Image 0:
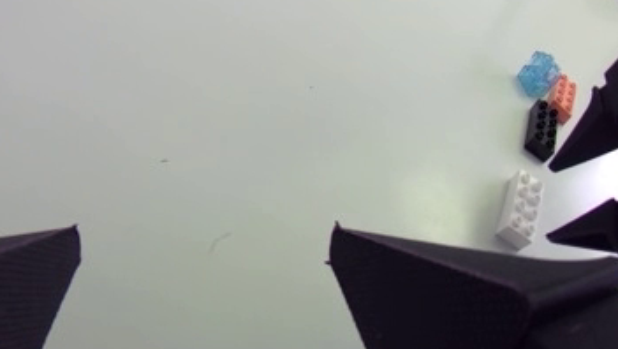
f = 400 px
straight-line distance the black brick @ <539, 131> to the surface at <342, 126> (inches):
8.4
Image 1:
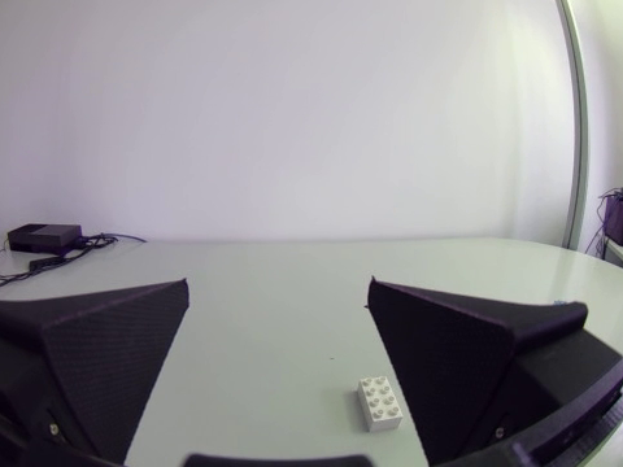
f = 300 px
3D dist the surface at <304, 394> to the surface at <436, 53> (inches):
37.4
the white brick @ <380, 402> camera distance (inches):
10.4
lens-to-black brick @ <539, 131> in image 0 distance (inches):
14.2
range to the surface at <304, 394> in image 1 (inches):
11.5
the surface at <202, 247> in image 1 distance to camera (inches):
29.0
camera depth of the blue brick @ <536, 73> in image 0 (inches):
15.6
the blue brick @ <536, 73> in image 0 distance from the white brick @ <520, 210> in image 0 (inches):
7.1
